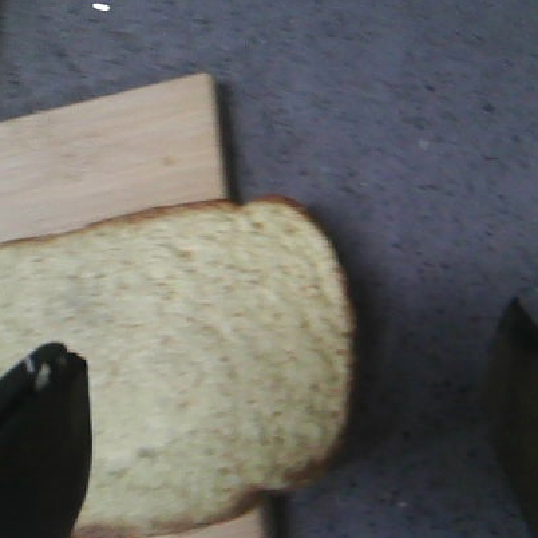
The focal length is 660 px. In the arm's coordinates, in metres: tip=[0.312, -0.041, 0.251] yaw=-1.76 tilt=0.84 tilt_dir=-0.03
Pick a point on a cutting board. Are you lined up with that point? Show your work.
Cutting board: at (64, 167)
Spot straight below the gripper: (356, 465)
Offset right in the image ≈ -0.116 m
Offset up in the image ≈ 0.124 m
Image right, in the arm's axes = (cos(yaw), sin(yaw)) = (cos(-1.76), sin(-1.76)) = (-0.188, -0.982)
Image up, in the arm's axes = (-sin(yaw), cos(yaw)) = (0.982, -0.188)
Move = offset right * image right + offset up * image up = -0.116 * (-0.188, -0.982) + 0.124 * (0.982, -0.188) = (0.144, 0.091) m
Target = tip + move = (0.312, -0.041) + (0.144, 0.091) = (0.456, 0.050) m
Distance to move = sqrt(0.144^2 + 0.091^2) = 0.170 m
Lined up (within 0.02 m)? 0.170 >= 0.02, so no
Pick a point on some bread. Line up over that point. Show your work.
Bread: at (204, 311)
Spot straight below the gripper: (356, 465)
Offset right in the image ≈ -0.047 m
Offset up in the image ≈ 0.050 m
Image right, in the arm's axes = (cos(yaw), sin(yaw)) = (cos(-1.76), sin(-1.76)) = (-0.188, -0.982)
Image up, in the arm's axes = (-sin(yaw), cos(yaw)) = (0.982, -0.188)
Move = offset right * image right + offset up * image up = -0.047 * (-0.188, -0.982) + 0.050 * (0.982, -0.188) = (0.058, 0.037) m
Target = tip + move = (0.312, -0.041) + (0.058, 0.037) = (0.370, -0.004) m
Distance to move = sqrt(0.058^2 + 0.037^2) = 0.069 m
Lined up before the move (within 0.02 m)? 0.069 >= 0.02, so no
